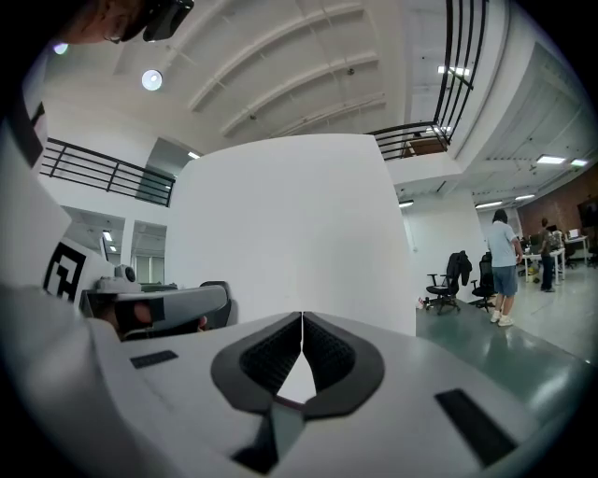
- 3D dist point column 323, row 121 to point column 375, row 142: 4752 millimeters.
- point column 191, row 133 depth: 2838 millimeters.
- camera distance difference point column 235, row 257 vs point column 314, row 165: 231 millimeters.
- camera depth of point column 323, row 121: 3928 millimeters.
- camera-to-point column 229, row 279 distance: 1143 millimeters.
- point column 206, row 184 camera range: 1597 millimeters.
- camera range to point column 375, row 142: 737 millimeters.
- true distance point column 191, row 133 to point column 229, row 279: 4696 millimeters.
